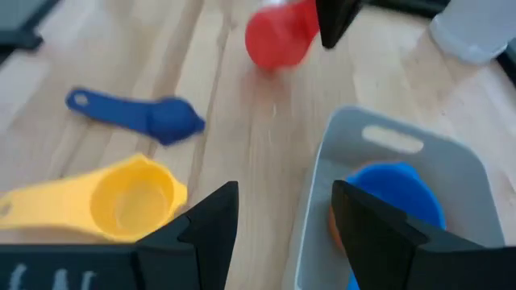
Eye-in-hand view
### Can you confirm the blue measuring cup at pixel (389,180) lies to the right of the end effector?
yep

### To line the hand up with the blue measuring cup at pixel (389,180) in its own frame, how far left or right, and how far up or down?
In the gripper's own frame, pointing the fingers straight at the blue measuring cup at pixel (389,180) calls for a shift of 10.3 cm to the right and 5.2 cm down.

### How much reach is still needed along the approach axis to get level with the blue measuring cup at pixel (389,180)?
Projected onto the approach axis, the distance from the fingertips to the blue measuring cup at pixel (389,180) comes to 10.6 cm.

